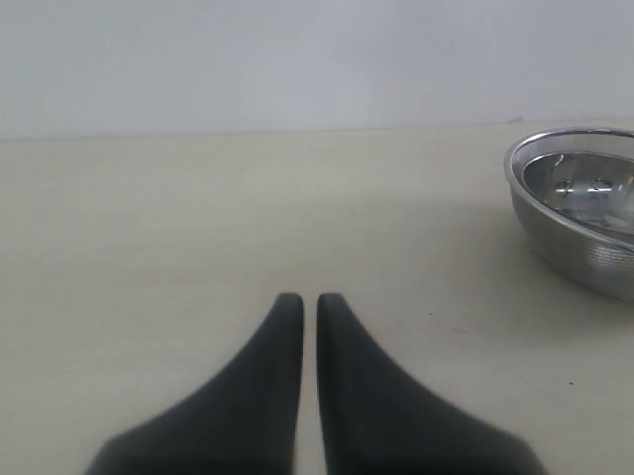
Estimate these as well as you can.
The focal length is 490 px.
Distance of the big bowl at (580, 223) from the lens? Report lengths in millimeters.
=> 358 mm
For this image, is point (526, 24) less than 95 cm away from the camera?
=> yep
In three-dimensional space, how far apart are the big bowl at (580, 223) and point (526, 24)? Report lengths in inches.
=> 14.9 in
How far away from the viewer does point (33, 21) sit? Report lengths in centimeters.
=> 56.3 cm
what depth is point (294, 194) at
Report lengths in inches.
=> 21.2 in
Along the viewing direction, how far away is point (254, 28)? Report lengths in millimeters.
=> 594 mm
